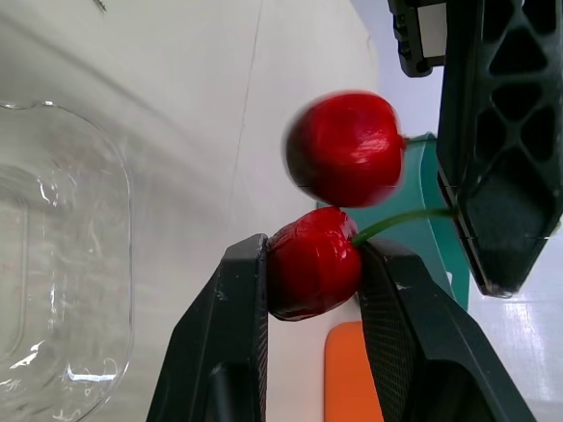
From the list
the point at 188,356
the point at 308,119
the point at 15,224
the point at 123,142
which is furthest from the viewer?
the point at 123,142

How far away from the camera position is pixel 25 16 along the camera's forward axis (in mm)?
231

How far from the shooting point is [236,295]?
68 millimetres

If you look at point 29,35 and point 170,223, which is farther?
point 170,223

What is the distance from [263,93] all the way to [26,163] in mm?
274

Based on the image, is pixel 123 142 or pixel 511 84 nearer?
pixel 511 84

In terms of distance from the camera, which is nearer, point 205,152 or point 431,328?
point 431,328

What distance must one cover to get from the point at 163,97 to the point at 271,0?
0.26 meters

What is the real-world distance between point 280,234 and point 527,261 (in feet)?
0.17

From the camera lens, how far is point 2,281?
203 millimetres

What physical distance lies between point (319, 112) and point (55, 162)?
212 mm

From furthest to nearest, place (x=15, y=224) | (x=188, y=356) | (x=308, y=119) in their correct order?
(x=15, y=224) → (x=308, y=119) → (x=188, y=356)

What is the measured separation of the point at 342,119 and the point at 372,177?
0.01 metres

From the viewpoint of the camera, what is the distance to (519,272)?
80 mm

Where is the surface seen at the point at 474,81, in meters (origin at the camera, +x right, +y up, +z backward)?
(0.039, 0.026, -0.075)

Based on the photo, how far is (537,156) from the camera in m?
0.07

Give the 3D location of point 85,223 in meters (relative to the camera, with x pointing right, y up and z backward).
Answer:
(-0.128, -0.008, -0.244)

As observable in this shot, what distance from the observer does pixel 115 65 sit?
0.28m

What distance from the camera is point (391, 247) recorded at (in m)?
0.08

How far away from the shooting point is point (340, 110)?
0.09 metres

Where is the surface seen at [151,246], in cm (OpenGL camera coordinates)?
(-9.9, -2.7, -28.5)

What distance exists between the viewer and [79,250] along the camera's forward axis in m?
0.24

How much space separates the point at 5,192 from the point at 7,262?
4.0 centimetres
